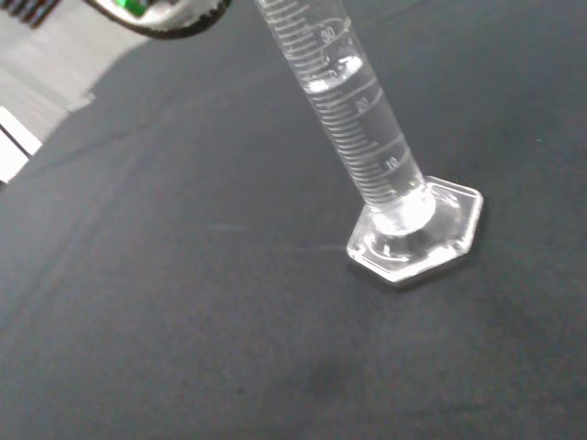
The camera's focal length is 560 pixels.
* **point x=433, y=247 camera depth:** 232 millimeters.
* **range to point x=181, y=75:** 633 millimeters.
* **point x=297, y=173 distance to camera:** 343 millimeters.
